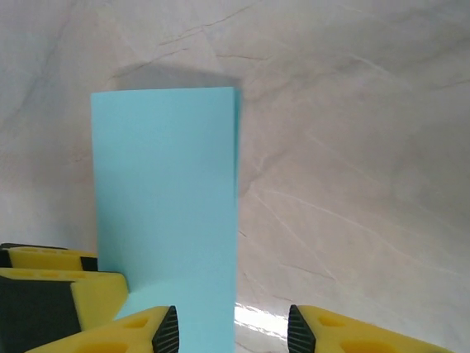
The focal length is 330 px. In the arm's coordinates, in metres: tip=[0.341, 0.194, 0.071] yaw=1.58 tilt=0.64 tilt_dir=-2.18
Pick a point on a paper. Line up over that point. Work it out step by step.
Paper: at (166, 144)
Where the gripper would land: (304, 264)
Gap right in the image ≈ -0.071 m
Gap up in the image ≈ 0.057 m
Image right, in the arm's axes = (cos(yaw), sin(yaw)) = (cos(1.58), sin(1.58)) = (-0.009, 1.000)
Image up, in the arm's axes = (-sin(yaw), cos(yaw)) = (-1.000, -0.009)
Move = gap right × image right + gap up × image up = -0.071 × (-0.009, 1.000) + 0.057 × (-1.000, -0.009) = (-0.056, -0.072) m
Goal = tip + move = (0.341, 0.194) + (-0.056, -0.072) = (0.285, 0.122) m
Length of the move = √((-0.056)² + (-0.072)²) = 0.091 m
Lined up before moving (within 0.02 m)? 0.091 ≥ 0.02, so no
